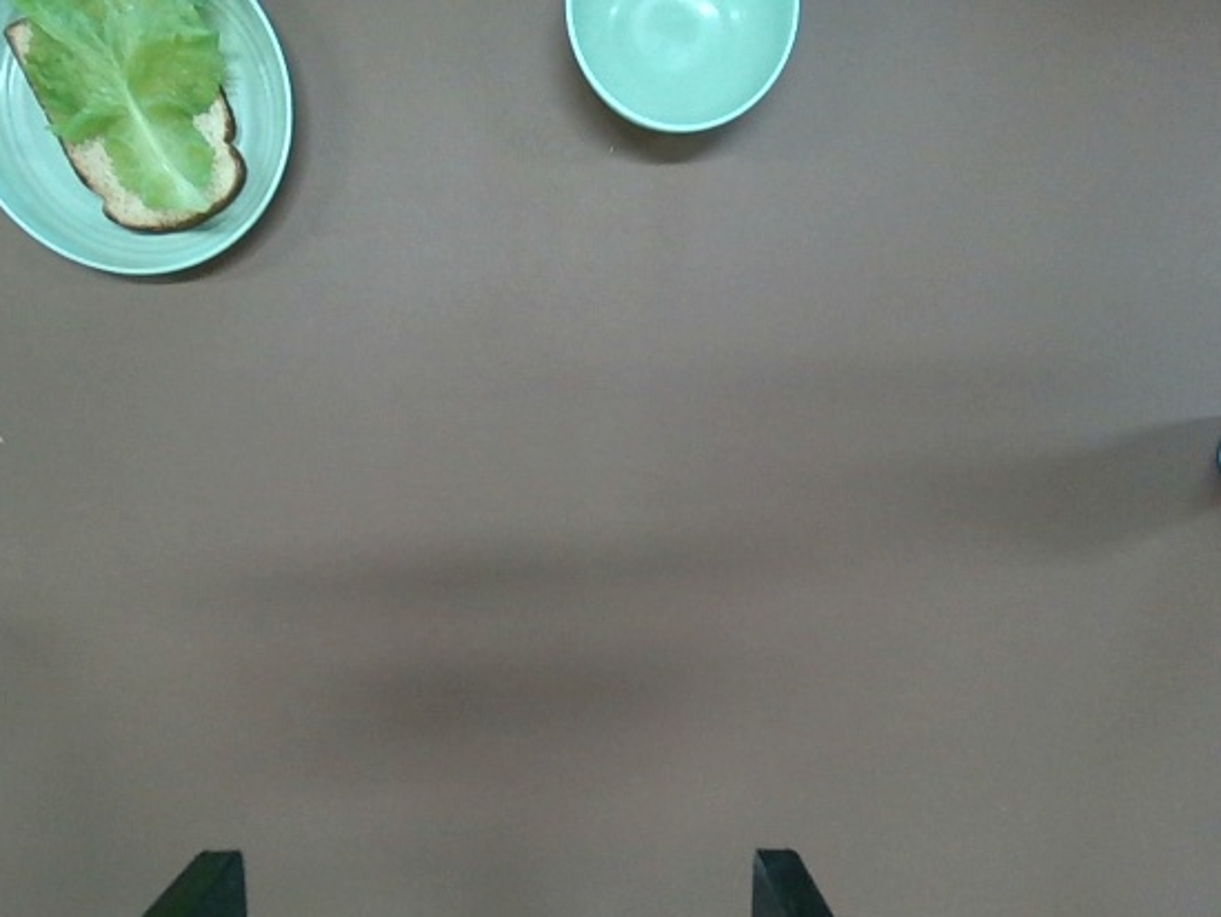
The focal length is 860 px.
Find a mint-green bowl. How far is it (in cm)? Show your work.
Location: (673, 65)
Endpoints: (582, 66), (782, 66)
Apparent size = 782 − 582 = 200 px
Real size ≈ 11.8 cm
Distance from the camera = focal length × real size / apparent size = 860 × 11.8 / 200 = 50.7 cm
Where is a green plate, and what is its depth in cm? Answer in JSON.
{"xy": [23, 167], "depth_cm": 52.4}
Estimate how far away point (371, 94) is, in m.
0.537
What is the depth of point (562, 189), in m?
0.555
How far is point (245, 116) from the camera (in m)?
0.532
